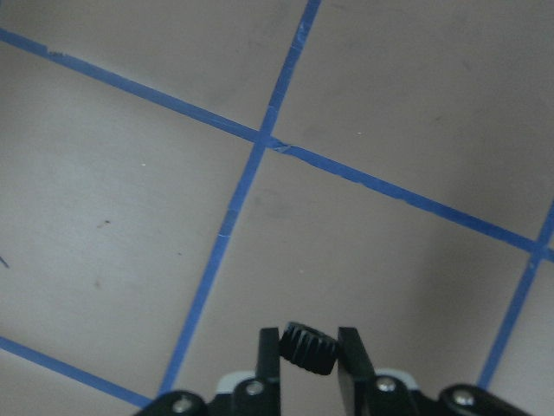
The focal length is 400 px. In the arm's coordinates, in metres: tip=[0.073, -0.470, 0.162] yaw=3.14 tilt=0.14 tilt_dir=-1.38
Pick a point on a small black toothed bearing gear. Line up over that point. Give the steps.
Small black toothed bearing gear: at (309, 347)
Spot straight below the gripper: (308, 353)
Error right in the picture ≈ 0.000 m
Error up in the picture ≈ 0.007 m
Picture right, in the arm's axes = (cos(yaw), sin(yaw)) = (cos(3.14), sin(3.14)) = (-1.000, 0.002)
Picture up, in the arm's axes = (-sin(yaw), cos(yaw)) = (-0.002, -1.000)
Move = error right * picture right + error up * picture up = 0.000 * (-1.000, 0.002) + 0.007 * (-0.002, -1.000) = (0.000, -0.007) m
Target = tip + move = (0.073, -0.470) + (0.000, -0.007) = (0.073, -0.477) m
Length of the move = sqrt(0.000^2 + (-0.007)^2) = 0.007 m
Already lined up (within 0.02 m)? 0.007 < 0.02, so yes
